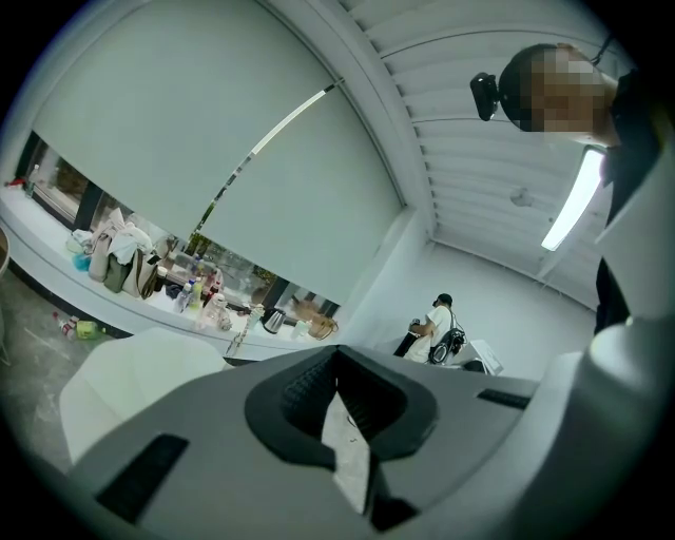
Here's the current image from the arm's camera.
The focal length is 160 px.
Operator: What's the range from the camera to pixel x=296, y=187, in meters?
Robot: 1.133
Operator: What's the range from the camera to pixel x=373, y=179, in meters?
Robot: 1.597
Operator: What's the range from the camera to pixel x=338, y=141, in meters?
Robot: 1.175
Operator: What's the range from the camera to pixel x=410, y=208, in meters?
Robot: 2.079
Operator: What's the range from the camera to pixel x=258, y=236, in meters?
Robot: 1.094
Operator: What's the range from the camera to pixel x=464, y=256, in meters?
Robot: 2.301
